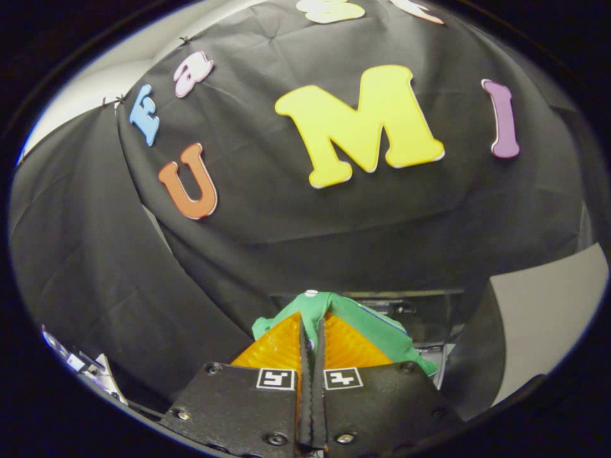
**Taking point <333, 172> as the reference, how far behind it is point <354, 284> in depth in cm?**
18cm

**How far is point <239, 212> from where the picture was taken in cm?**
68cm

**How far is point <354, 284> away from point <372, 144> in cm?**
54cm

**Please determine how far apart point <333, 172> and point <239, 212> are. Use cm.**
36cm

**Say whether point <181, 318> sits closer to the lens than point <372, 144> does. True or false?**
false

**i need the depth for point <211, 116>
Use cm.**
49cm

